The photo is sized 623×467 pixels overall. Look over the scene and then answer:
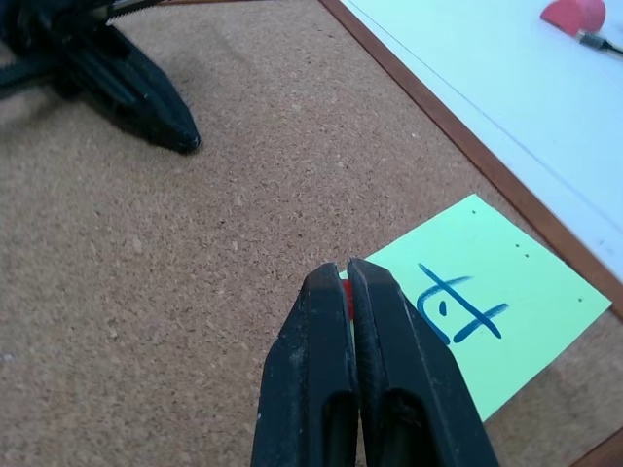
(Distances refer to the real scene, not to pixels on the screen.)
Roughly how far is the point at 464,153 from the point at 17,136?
0.243 metres

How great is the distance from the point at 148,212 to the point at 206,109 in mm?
80

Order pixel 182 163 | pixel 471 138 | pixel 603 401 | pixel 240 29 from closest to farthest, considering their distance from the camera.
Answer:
pixel 603 401
pixel 182 163
pixel 471 138
pixel 240 29

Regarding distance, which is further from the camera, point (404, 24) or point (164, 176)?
point (404, 24)

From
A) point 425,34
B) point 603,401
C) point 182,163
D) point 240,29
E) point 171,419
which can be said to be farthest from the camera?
point 425,34

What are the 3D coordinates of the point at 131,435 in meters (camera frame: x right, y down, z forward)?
(-0.056, 0.064, 0.122)

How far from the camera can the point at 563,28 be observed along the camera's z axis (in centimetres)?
42.8

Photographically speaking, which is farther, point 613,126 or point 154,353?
point 613,126

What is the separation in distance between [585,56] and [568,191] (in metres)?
0.237

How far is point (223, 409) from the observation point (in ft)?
0.427

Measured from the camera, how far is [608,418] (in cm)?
14.8

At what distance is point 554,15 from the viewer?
431 millimetres

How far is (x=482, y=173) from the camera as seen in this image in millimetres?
222

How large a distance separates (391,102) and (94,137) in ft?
0.586

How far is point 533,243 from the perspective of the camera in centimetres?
18.7

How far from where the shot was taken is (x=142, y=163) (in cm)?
18.9

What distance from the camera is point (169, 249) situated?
0.163m

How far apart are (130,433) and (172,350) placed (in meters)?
0.028

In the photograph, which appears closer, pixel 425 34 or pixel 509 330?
pixel 509 330

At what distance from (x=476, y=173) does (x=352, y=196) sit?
8.1cm

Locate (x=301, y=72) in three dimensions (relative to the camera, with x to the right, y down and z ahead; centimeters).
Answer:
(-0.4, -11.0, 25.7)

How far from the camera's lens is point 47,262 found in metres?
0.151

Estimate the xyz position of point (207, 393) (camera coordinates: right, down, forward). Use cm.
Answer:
(-3.4, 5.5, 13.2)
